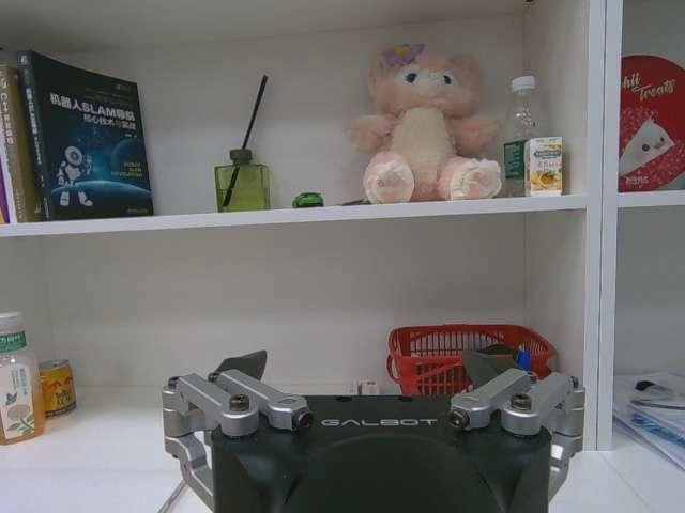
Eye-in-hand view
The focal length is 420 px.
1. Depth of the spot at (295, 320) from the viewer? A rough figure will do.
Roughly 83 cm from the viewpoint.
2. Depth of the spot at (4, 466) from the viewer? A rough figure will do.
Roughly 60 cm from the viewpoint.
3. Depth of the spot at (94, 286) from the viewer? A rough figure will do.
Roughly 87 cm from the viewpoint.
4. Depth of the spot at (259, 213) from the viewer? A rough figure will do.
Roughly 57 cm from the viewpoint.
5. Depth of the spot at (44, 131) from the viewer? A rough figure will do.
Roughly 64 cm from the viewpoint.
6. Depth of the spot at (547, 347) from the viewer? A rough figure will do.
Roughly 65 cm from the viewpoint.
